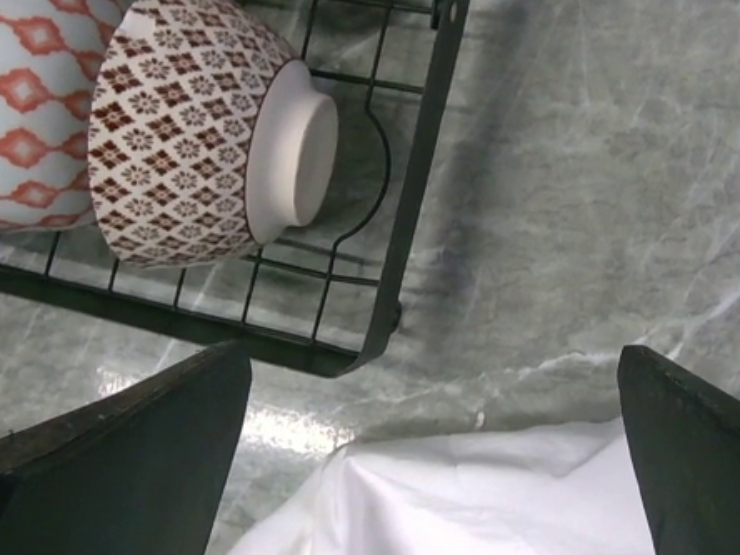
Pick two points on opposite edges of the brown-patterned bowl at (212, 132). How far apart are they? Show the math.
Real span ~ 9.0 cm
Edge pixels: (90, 121), (337, 121)
Span in the image = 337 - 90 = 247 px
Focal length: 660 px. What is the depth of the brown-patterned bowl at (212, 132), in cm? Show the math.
Depth = focal length * real span / span in the image = 660 * 9.0 / 247 = 24.0 cm
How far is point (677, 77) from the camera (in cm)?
30.3
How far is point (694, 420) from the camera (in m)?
0.103
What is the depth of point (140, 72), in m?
0.213
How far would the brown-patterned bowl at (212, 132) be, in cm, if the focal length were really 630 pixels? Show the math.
Depth = focal length * real span / span in the image = 630 * 9.0 / 247 = 23.0 cm
